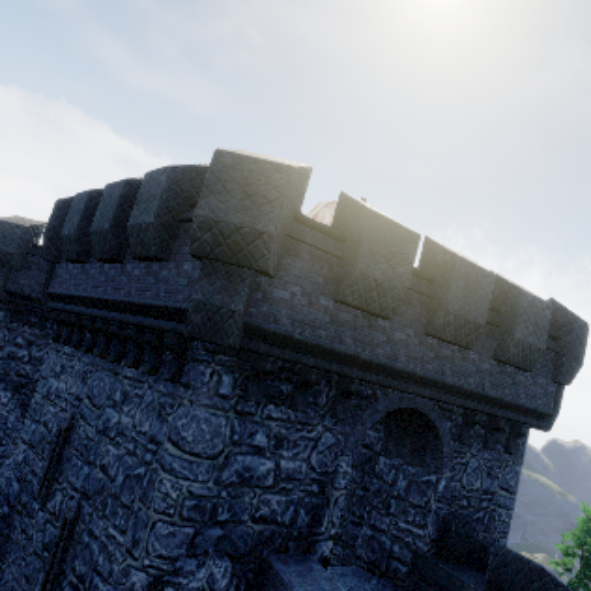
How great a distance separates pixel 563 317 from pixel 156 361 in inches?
417

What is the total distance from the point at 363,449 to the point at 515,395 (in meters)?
5.67

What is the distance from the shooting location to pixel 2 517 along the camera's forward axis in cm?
1664

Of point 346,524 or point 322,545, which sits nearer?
point 322,545

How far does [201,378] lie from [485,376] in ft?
22.4

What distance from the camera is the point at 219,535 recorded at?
10.8m

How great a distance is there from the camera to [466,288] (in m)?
12.6

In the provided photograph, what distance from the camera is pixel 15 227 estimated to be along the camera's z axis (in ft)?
88.3

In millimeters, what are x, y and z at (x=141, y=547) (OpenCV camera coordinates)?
(-2429, 4167, 10552)

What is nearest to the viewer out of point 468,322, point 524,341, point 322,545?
point 322,545

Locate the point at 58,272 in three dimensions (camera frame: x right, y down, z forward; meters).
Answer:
(-6.40, -0.63, 18.40)

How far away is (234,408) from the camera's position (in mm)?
10866

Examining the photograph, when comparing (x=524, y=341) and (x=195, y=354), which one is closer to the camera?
(x=195, y=354)

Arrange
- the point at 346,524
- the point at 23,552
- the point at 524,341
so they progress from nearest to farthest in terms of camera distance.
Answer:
the point at 524,341
the point at 23,552
the point at 346,524

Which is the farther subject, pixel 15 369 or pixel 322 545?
pixel 15 369

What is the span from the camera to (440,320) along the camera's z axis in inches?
487

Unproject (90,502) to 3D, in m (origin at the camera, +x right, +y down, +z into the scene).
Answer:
(-3.89, 4.10, 12.83)

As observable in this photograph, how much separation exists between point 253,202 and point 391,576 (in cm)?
958

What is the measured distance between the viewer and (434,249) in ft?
43.0

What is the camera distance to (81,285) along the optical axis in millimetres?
16242

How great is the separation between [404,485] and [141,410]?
6.52 metres

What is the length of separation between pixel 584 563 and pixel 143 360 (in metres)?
44.3

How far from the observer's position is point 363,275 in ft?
36.3
